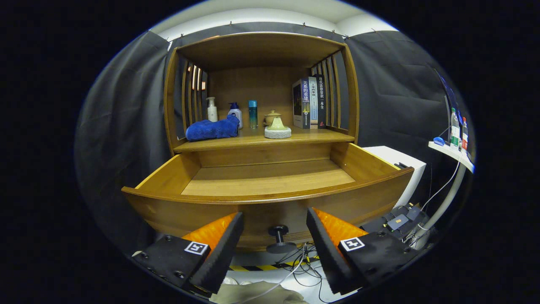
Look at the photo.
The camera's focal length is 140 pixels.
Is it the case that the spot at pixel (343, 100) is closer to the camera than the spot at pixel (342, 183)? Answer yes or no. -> no
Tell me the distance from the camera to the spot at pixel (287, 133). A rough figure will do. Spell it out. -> fifteen inches
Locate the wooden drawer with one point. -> (270, 181)
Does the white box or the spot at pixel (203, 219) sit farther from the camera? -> the white box
